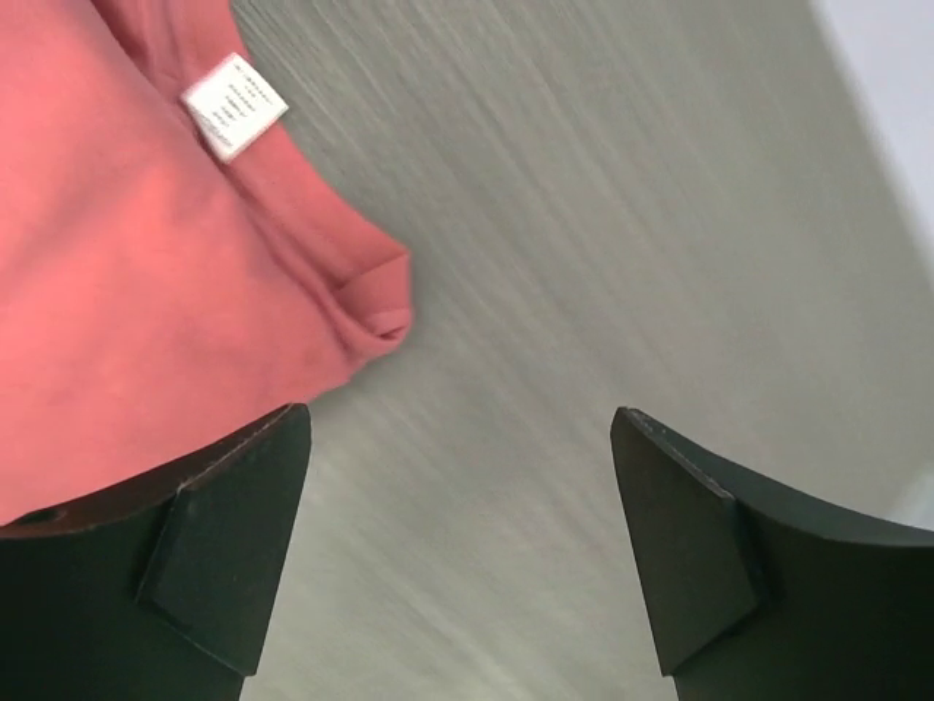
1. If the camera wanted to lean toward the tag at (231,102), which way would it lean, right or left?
left
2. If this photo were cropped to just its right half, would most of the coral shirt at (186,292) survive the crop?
no
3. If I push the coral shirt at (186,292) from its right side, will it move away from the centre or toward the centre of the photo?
away from the centre
